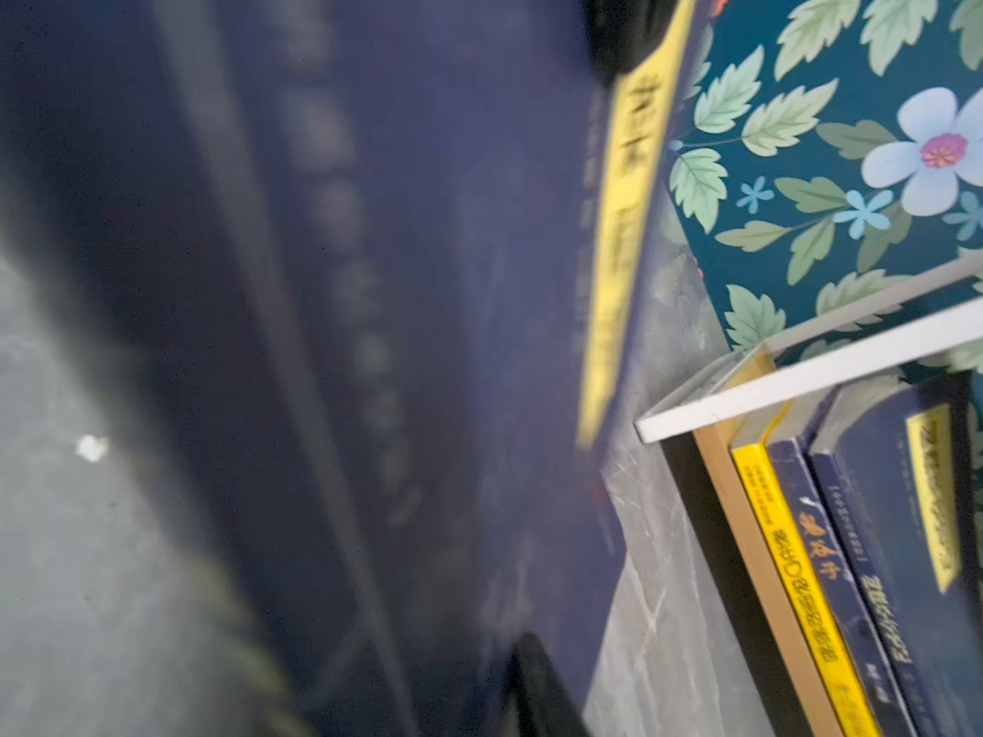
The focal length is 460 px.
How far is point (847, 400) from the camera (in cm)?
25.1
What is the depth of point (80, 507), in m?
0.079
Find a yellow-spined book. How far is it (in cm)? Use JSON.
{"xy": [771, 509], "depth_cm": 21.0}
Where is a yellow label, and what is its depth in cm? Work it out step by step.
Location: (930, 424)
Opposite edges: (927, 410), (941, 591)
Apparent size = √((941 − 927)² + (591 − 410)²) = 182 px
Real size ≈ 9.2 cm
Depth = focal length × real size / apparent size = 460 × 9.2 / 182 = 23.3 cm
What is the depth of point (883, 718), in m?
0.203
